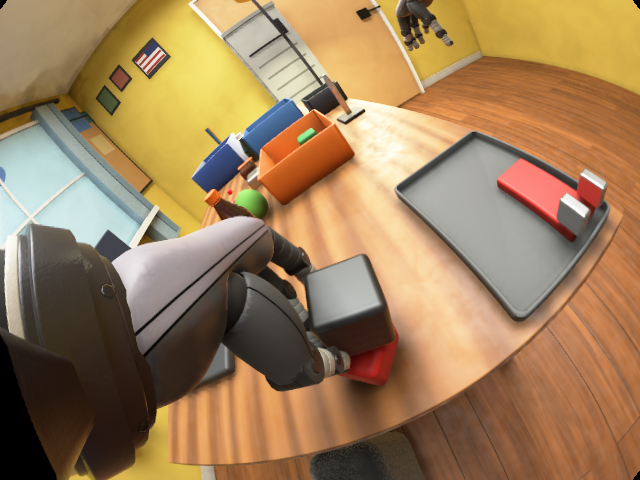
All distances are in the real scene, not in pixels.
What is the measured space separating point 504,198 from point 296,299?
0.233 m

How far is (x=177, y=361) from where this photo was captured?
44 millimetres

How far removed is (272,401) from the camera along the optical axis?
0.218 m

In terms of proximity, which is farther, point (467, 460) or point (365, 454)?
point (467, 460)

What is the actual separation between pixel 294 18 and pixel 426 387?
2.492 m

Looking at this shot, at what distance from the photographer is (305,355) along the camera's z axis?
0.285ft

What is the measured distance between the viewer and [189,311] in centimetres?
5.0

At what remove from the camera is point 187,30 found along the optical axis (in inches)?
52.17

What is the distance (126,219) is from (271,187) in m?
1.802

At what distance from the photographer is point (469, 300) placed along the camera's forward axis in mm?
173

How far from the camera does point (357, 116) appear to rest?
0.561 meters

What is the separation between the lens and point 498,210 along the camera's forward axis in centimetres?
19.6

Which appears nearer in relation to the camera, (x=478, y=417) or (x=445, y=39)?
(x=445, y=39)

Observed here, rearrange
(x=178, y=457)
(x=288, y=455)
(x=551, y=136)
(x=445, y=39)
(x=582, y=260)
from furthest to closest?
(x=551, y=136), (x=445, y=39), (x=178, y=457), (x=288, y=455), (x=582, y=260)

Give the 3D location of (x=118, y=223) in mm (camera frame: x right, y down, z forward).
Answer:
(-1562, -128, 1375)

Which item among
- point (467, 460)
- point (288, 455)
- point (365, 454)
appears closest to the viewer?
point (288, 455)

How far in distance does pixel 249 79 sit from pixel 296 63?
1.606 feet

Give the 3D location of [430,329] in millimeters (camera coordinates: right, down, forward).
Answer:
(96, 77, 180)

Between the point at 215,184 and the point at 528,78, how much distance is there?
109.91 inches

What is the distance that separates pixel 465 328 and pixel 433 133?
1.042ft

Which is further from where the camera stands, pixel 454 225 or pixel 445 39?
pixel 445 39

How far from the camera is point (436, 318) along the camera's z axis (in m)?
0.183

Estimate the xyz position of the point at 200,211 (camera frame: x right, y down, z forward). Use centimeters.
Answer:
(-136.0, -32.4, 246.0)
